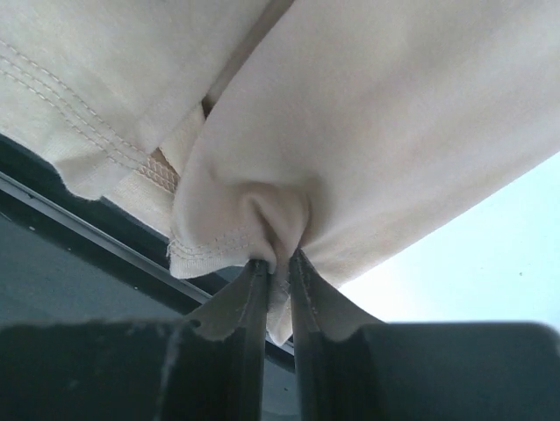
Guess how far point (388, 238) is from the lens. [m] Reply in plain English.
The range from the camera to point (388, 238) is 0.144 m.
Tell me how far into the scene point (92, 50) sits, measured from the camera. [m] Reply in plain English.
The distance between the lens and point (92, 50) is 0.098 m.
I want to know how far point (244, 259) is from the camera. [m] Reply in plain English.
The z-distance from the camera to point (244, 259) is 0.128 m.
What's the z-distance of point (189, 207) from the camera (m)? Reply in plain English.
Relative to the camera, point (189, 207) sits at a depth of 0.120 m.
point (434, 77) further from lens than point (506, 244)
No.
